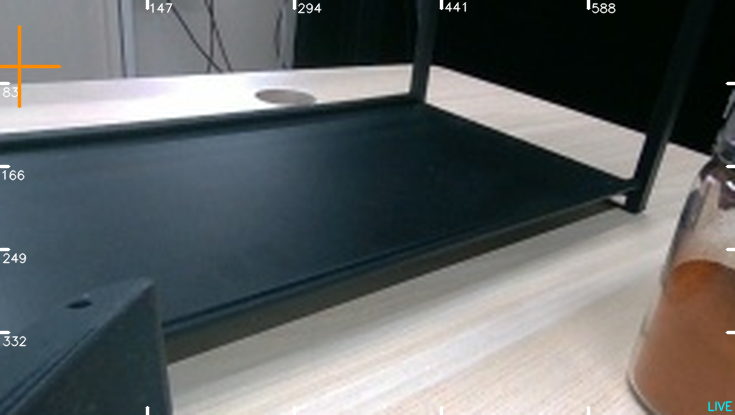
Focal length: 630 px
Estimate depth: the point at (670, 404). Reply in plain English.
Somewhere near 19.6 cm.
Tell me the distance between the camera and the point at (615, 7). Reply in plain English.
96.5 cm or so.
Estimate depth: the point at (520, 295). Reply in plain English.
Its depth is about 27.6 cm.
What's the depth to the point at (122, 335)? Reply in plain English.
I'd estimate 8.1 cm.
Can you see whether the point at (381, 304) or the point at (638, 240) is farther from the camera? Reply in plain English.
Probably the point at (638, 240).
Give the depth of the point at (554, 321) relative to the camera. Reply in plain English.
About 25.9 cm from the camera.
